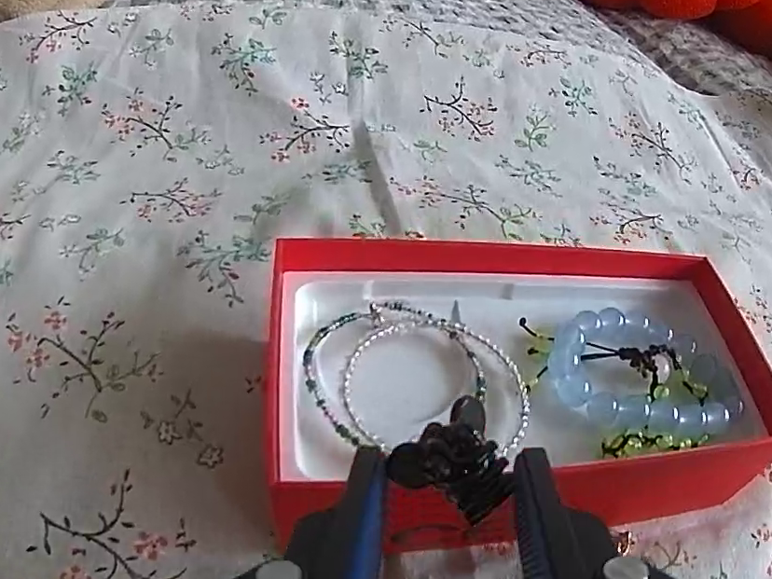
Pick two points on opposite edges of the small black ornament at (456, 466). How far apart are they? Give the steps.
True size ≈ 2.3 cm
Edge pixels: (426, 427), (492, 512)
Size in pixels = sqrt((492 - 426)^2 + (512 - 427)^2) = 108 px
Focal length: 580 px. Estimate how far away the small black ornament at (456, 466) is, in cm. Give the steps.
Distance from the camera = focal length * true size / size in pixels = 580 * 2.3 / 108 = 12.4 cm
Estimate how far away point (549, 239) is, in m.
0.300
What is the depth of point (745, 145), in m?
0.478
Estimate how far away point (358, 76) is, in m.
0.371
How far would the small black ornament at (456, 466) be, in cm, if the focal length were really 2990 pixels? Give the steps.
Distance from the camera = focal length * true size / size in pixels = 2990 * 2.3 / 108 = 63.7 cm
